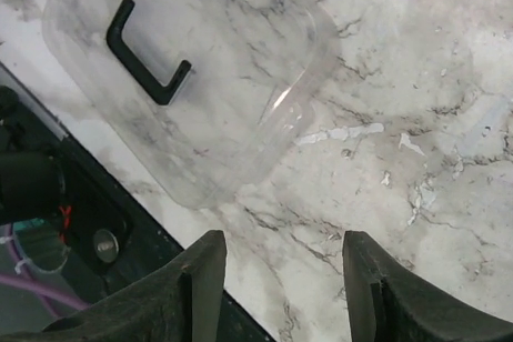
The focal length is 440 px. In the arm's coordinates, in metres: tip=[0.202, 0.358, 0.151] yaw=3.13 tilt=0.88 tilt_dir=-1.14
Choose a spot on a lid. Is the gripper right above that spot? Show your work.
Lid: pixel (189, 41)
Going straight down, the gripper lands at: (389, 194)
Error right in the picture ≈ -0.148 m
Error up in the picture ≈ 0.104 m
Picture right, in the arm's axes = (cos(yaw), sin(yaw)) = (cos(3.13), sin(3.13)) = (-1.000, 0.012)
Picture up, in the arm's axes = (-sin(yaw), cos(yaw)) = (-0.012, -1.000)
Move = error right × picture right + error up × picture up = -0.148 × (-1.000, 0.012) + 0.104 × (-0.012, -1.000) = (0.147, -0.106) m
Target = tip + move = (0.202, 0.358) + (0.147, -0.106) = (0.349, 0.252) m
Length of the move = √(0.147² + (-0.106)²) = 0.181 m
Lined up (within 0.02 m)? 0.181 ≥ 0.02, so no
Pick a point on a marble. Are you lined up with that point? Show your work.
Marble: pixel (481, 133)
Going straight down, the gripper lands at: (389, 194)
Error right in the picture ≈ 0.052 m
Error up in the picture ≈ 0.037 m
Picture right, in the arm's axes = (cos(yaw), sin(yaw)) = (cos(3.13), sin(3.13)) = (-1.000, 0.012)
Picture up, in the arm's axes = (-sin(yaw), cos(yaw)) = (-0.012, -1.000)
Move = error right × picture right + error up × picture up = 0.052 × (-1.000, 0.012) + 0.037 × (-0.012, -1.000) = (-0.052, -0.036) m
Target = tip + move = (0.202, 0.358) + (-0.052, -0.036) = (0.150, 0.322) m
Length of the move = √((-0.052)² + (-0.036)²) = 0.063 m
Lined up (within 0.02 m)? 0.063 ≥ 0.02, so no
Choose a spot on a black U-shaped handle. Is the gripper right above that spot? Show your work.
Black U-shaped handle: pixel (162, 93)
Going straight down, the gripper lands at: (389, 194)
Error right in the picture ≈ -0.157 m
Error up in the picture ≈ 0.065 m
Picture right, in the arm's axes = (cos(yaw), sin(yaw)) = (cos(3.13), sin(3.13)) = (-1.000, 0.012)
Picture up, in the arm's axes = (-sin(yaw), cos(yaw)) = (-0.012, -1.000)
Move = error right × picture right + error up × picture up = -0.157 × (-1.000, 0.012) + 0.065 × (-0.012, -1.000) = (0.156, -0.067) m
Target = tip + move = (0.202, 0.358) + (0.156, -0.067) = (0.358, 0.291) m
Length of the move = √(0.156² + (-0.067)²) = 0.170 m
Lined up (within 0.02 m)? 0.170 ≥ 0.02, so no
